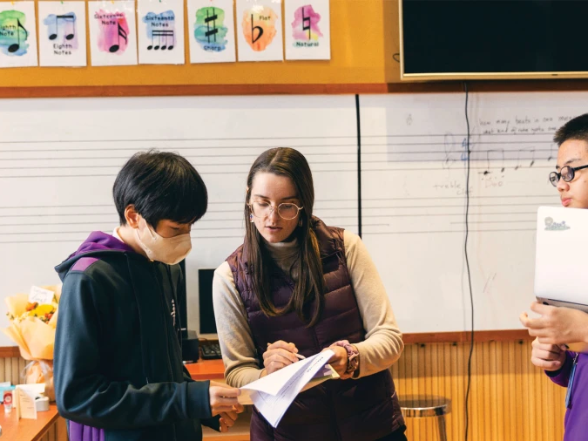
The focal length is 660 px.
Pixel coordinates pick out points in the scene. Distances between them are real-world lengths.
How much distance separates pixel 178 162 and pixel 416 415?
68.7 inches

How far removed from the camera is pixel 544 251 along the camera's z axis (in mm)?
1363

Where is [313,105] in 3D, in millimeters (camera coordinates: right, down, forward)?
(85, -512, 2908)

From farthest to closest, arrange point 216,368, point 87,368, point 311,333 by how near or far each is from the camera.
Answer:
point 216,368 > point 311,333 > point 87,368

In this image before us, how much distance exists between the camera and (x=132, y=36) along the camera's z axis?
2845 mm

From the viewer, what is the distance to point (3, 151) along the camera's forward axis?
2.84 meters

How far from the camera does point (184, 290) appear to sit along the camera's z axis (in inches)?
111

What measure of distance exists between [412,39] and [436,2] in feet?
0.65

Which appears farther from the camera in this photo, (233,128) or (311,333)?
(233,128)

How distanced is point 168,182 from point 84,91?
1677mm

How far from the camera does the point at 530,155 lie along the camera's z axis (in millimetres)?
2966

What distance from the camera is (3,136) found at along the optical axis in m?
2.83

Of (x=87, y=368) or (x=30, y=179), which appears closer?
(x=87, y=368)

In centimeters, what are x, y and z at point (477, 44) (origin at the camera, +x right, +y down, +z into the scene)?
(80, -76, 284)

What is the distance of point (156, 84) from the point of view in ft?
9.42

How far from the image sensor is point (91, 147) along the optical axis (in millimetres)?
2871

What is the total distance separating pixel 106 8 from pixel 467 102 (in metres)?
1.64

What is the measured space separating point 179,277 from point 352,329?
43.2 inches

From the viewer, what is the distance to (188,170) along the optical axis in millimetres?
1401

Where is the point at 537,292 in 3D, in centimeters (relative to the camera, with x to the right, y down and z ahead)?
(51, 15, 138)

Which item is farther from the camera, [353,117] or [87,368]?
[353,117]

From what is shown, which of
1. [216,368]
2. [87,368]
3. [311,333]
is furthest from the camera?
[216,368]

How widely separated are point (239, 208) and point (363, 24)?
988 mm
